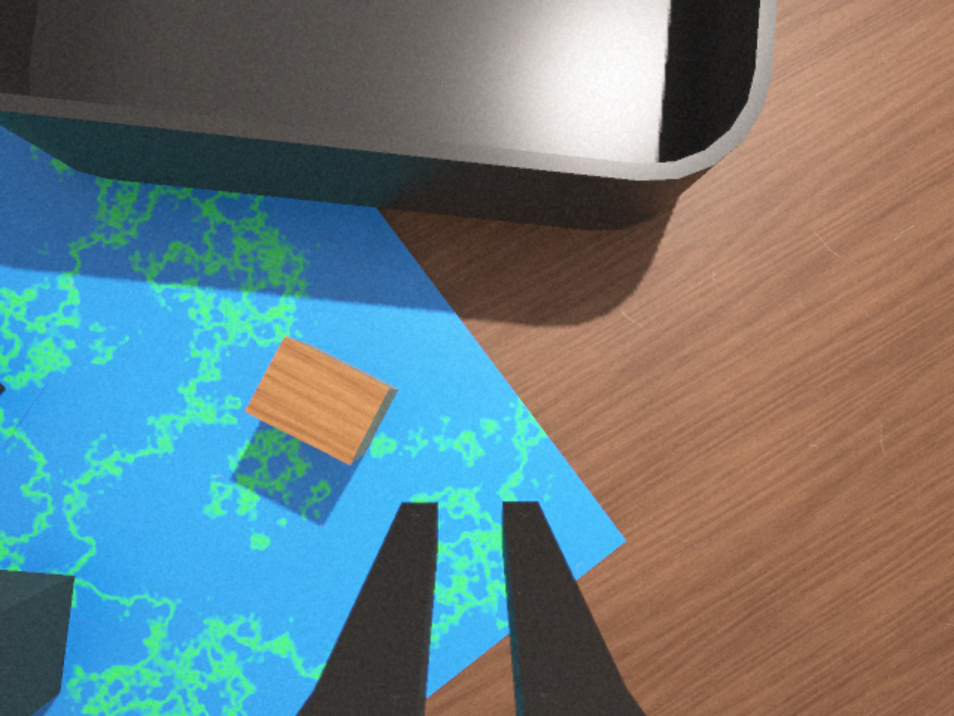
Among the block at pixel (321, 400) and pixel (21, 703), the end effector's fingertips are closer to the block at pixel (321, 400).
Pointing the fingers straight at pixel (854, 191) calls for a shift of 6.8 inches to the right and 2.1 inches up.
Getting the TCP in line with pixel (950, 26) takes 8.7 inches to the right and 4.9 inches up.
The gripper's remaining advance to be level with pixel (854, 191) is 7.5 inches.
